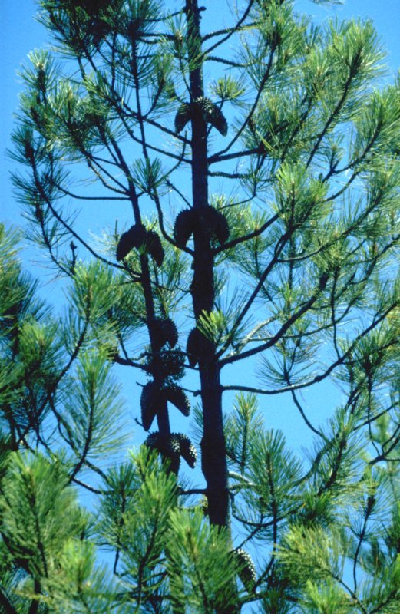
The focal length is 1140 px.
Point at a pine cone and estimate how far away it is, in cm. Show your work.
Pixel: (149, 404)
Opposite edges: (146, 430), (152, 381)
Span in pixels = sqrt((152 - 146)**2 + (430 - 381)**2) = 49 px
Actual span ~ 12.5 cm
Depth = focal length * actual span / span in pixels = 1140 * 12.5 / 49 = 290.8 cm
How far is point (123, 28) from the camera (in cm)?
302.5
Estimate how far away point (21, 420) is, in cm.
266.7
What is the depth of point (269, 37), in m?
2.977
